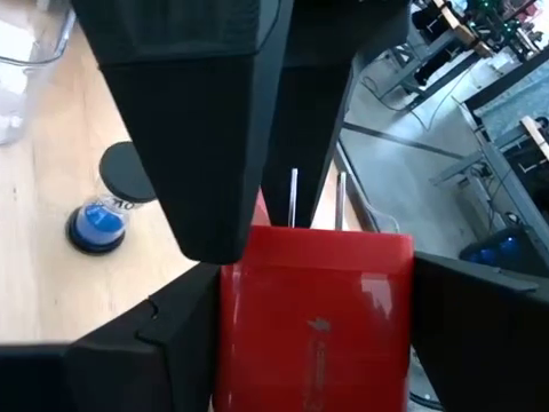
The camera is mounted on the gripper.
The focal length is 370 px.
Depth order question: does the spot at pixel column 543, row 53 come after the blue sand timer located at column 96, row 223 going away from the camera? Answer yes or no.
yes
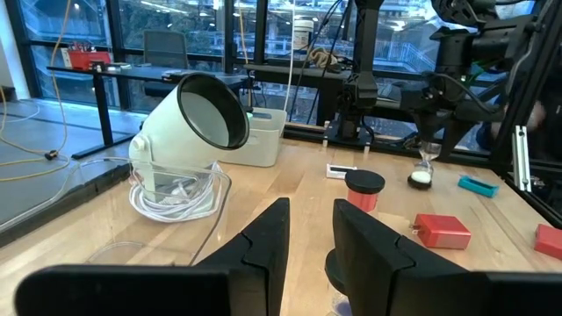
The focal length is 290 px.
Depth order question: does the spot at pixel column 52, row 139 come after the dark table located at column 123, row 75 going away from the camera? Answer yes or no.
yes
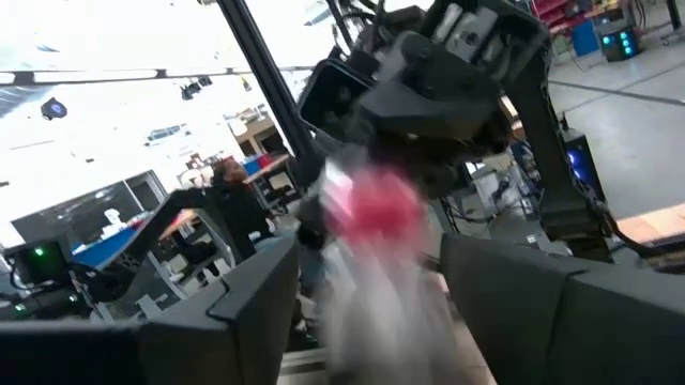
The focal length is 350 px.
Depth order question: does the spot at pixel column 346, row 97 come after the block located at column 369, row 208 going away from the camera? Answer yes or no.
yes
